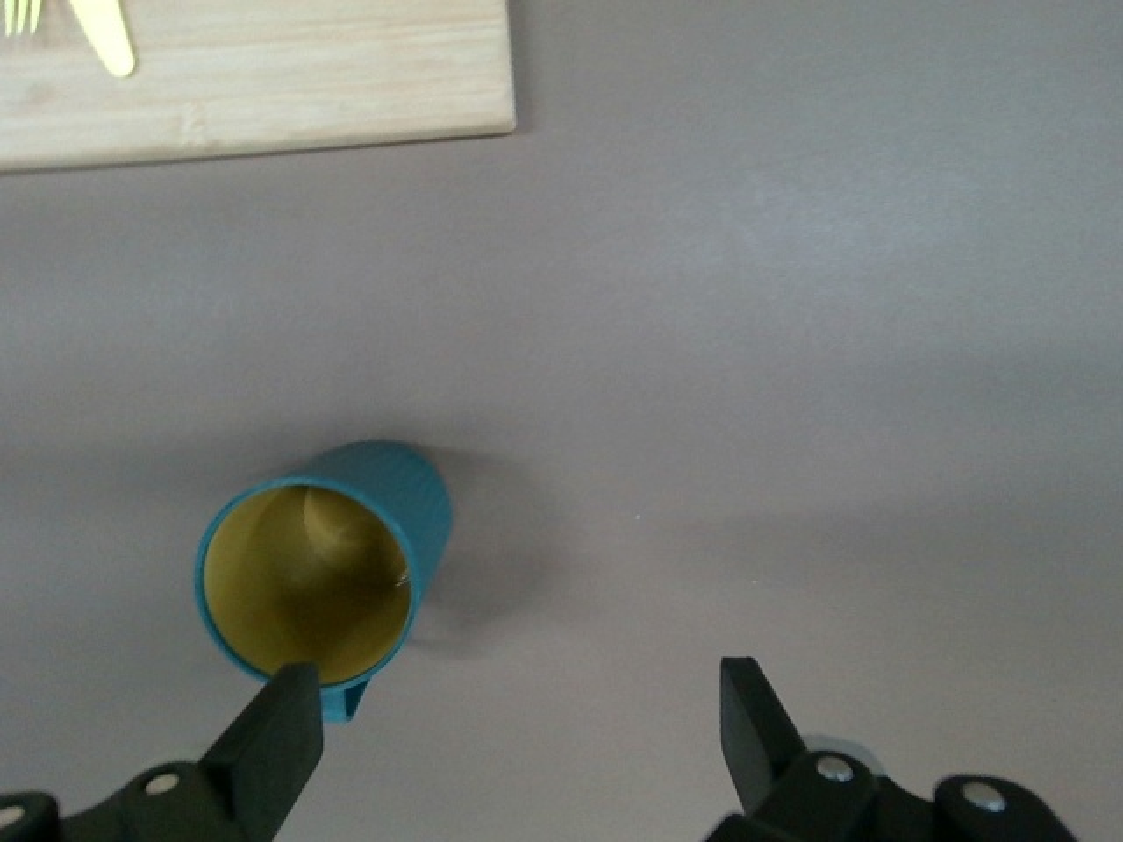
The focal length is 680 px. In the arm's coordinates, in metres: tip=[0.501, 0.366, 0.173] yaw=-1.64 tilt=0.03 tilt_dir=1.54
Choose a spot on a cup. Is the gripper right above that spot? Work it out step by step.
Cup: at (318, 562)
Spot straight below the gripper: (549, 506)
Offset right in the image ~ -0.112 m
Offset up in the image ~ -0.025 m
Image right, in the arm's axes = (cos(yaw), sin(yaw)) = (cos(-1.64), sin(-1.64)) = (-0.069, -0.998)
Image up, in the arm's axes = (-sin(yaw), cos(yaw)) = (0.998, -0.069)
Move = offset right * image right + offset up * image up = -0.112 * (-0.069, -0.998) + (-0.025) * (0.998, -0.069) = (-0.017, 0.114) m
Goal = tip + move = (0.501, 0.366) + (-0.017, 0.114) = (0.484, 0.480) m
Distance to move = sqrt((-0.017)**2 + 0.114**2) = 0.115 m
Lined up (within 0.02 m)? 0.115 >= 0.02, so no
